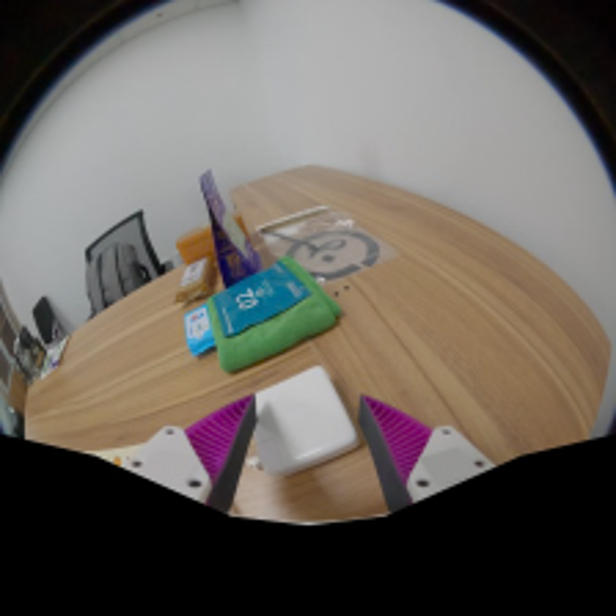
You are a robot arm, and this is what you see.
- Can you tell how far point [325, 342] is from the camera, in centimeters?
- Roughly 27.3 centimeters from the viewpoint.
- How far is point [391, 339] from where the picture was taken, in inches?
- Somewhere near 10.0 inches.
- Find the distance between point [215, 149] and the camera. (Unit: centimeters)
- The depth is 118.7 centimeters.
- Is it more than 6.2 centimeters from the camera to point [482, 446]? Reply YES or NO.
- YES.
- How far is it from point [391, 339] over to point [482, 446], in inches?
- Best guess: 6.2 inches.
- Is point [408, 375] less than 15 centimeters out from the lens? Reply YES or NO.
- NO.
